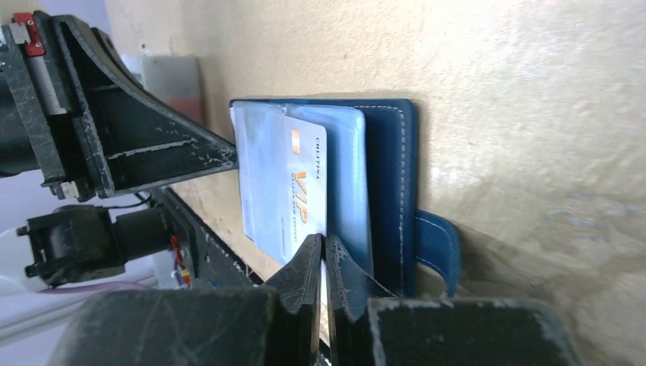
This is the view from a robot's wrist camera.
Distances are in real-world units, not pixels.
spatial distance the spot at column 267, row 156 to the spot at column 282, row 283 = 11.2 cm
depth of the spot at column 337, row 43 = 14.0 cm
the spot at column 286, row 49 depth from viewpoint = 17.0 cm
